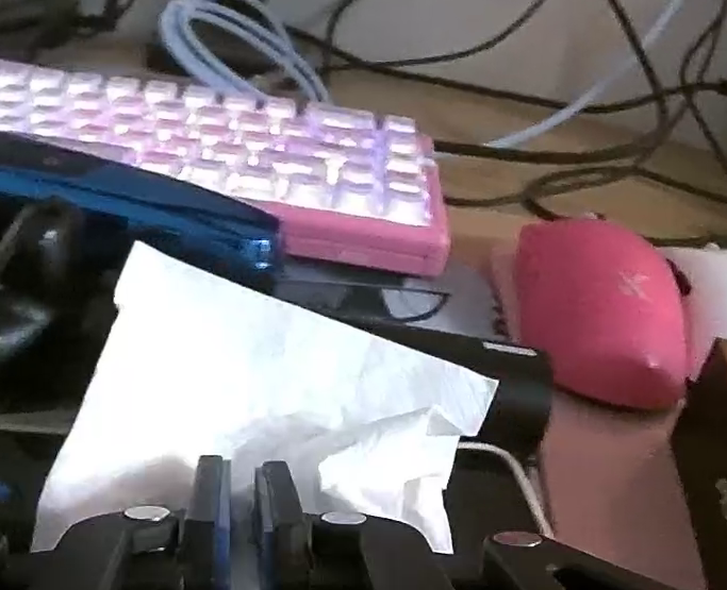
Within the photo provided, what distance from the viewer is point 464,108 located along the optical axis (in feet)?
1.787

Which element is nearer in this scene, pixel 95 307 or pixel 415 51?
pixel 95 307

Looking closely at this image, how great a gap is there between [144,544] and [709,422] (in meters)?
0.178

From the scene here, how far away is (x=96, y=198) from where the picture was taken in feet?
0.772

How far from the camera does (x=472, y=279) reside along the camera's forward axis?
0.317 meters

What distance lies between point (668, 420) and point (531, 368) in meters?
0.076

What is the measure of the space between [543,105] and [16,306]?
0.479 m

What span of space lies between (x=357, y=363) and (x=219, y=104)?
0.219 metres

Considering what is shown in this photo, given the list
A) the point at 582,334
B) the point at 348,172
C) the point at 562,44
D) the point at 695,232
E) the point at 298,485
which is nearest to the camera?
the point at 298,485

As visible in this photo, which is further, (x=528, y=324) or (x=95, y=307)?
(x=528, y=324)

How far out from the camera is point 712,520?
0.657 feet

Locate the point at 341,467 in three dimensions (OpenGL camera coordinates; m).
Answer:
(-0.004, -0.034, -0.156)

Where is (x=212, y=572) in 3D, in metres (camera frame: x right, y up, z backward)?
(-0.019, -0.036, -0.098)

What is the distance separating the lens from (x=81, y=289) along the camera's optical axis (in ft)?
0.639

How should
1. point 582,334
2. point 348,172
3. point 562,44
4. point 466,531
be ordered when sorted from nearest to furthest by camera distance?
point 466,531 → point 582,334 → point 348,172 → point 562,44

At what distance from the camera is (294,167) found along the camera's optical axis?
1.034 ft

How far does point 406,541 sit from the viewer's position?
0.099 meters

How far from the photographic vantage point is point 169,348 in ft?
0.563

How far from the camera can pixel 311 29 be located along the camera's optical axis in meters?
0.586

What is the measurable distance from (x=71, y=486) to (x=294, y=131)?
235mm

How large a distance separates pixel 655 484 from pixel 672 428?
0.104 feet

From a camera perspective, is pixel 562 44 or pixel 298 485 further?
pixel 562 44

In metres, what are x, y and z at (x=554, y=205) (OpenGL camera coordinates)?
(0.102, 0.047, -0.416)
